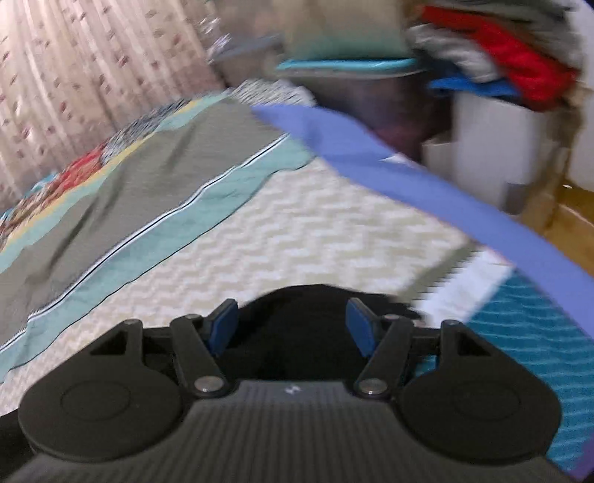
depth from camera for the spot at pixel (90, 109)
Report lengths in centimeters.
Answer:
Around 75.9 cm.
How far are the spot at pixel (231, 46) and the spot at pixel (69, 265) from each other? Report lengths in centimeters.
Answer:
Around 83.2 cm.
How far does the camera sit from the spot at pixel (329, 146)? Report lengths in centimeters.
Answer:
Around 32.6 cm.
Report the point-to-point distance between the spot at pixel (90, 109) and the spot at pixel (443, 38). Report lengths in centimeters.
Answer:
Around 113.5 cm.
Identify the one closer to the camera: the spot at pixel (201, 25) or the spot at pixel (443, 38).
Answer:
The spot at pixel (443, 38).
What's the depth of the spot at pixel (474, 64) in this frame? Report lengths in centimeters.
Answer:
Around 22.0 cm.
